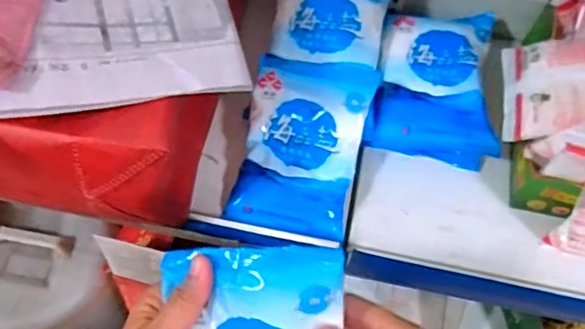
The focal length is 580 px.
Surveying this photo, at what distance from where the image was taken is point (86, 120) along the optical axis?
0.420 metres

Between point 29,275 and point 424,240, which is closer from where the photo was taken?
point 424,240

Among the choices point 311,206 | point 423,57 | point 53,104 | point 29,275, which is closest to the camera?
point 53,104

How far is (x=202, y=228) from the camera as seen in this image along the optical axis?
0.542 metres

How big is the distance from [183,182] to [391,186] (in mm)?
202

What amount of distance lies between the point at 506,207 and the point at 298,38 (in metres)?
0.259

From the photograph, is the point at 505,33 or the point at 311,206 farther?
the point at 505,33

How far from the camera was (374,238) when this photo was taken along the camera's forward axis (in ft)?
1.804

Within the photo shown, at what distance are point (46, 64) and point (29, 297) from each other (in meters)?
0.434

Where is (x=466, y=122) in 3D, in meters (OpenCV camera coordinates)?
(0.164, -0.039, 0.568)

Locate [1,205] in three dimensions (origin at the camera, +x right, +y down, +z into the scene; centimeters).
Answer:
(-40.1, 5.7, 78.3)

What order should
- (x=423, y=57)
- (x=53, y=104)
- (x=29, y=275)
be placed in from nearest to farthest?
1. (x=53, y=104)
2. (x=423, y=57)
3. (x=29, y=275)

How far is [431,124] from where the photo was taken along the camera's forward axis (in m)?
0.573

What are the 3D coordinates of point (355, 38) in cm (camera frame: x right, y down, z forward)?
(6.0, -12.1, 58.4)

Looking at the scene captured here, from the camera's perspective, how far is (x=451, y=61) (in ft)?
1.960

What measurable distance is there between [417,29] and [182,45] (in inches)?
10.87

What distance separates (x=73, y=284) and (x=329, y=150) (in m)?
0.428

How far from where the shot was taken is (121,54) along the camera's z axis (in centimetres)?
44.0

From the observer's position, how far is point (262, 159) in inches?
21.56

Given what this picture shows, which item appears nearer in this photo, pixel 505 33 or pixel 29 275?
pixel 505 33

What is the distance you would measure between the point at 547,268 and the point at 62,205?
17.15 inches

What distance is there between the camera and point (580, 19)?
57.2 centimetres

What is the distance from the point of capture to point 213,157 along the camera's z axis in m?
0.584
